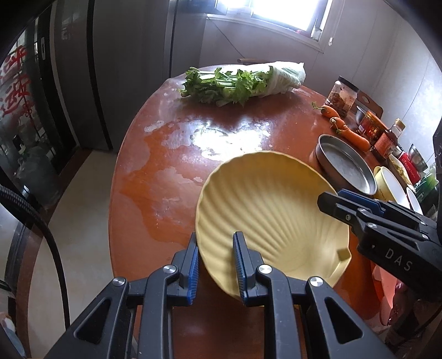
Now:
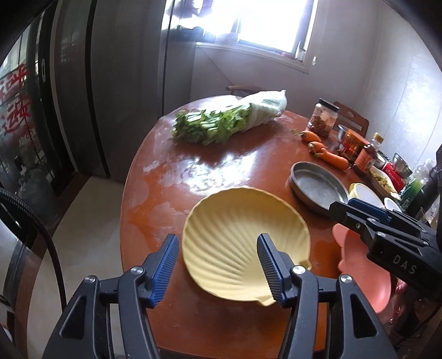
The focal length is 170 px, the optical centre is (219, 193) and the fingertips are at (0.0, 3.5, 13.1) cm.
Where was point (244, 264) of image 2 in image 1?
[273, 250]
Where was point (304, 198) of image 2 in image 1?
[334, 173]
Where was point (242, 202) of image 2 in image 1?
[271, 171]
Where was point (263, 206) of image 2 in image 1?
[295, 178]
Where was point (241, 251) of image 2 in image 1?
[270, 233]
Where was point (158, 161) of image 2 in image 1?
[163, 121]
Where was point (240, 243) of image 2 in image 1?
[268, 222]
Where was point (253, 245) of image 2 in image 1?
[283, 225]
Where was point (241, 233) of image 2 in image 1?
[269, 209]
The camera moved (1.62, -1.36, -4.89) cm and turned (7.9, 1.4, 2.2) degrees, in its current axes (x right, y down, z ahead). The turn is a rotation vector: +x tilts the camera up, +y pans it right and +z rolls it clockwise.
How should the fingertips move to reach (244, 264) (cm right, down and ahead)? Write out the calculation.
Same point in image 1: (273, 250)
Lens distortion: small
With the camera's turn undone = (273, 250) rotated by (-7.9, -1.4, -2.2) degrees = (274, 275)
Shift in x = 274 - 244 = 30 px
Pixels from centre = 274 - 219 = 55 px
Depth = (focal length · move right - pixels from centre · move ahead) / shift = (170 · 1.62 - 55 · (-4.89)) / 30 = (275.4 - (-268.95)) / 30 = 544.35 / 30 = 18.1 cm
Right of the camera ≈ 2.8 cm
Down from the camera ≈ 8.1 cm
Offset = (right, down, depth) - fingertips = (2.8, 8.1, 18.1) - (0.0, 3.5, 13.1) = (2.8, 4.6, 5.0) cm
If I closed now, would that point be between the fingertips? no
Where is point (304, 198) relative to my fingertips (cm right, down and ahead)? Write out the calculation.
Same point in image 1: (334, 173)
Lens distortion: too large to triangulate
Estimated depth ≈ 25.0 cm
Right of the camera ≈ 13.7 cm
Down from the camera ≈ 0.8 cm
Offset = (right, down, depth) - fingertips = (13.7, 0.8, 25.0) - (0.0, 3.5, 13.1) = (13.7, -2.7, 11.9) cm
If I closed now, would that point be between the fingertips? no
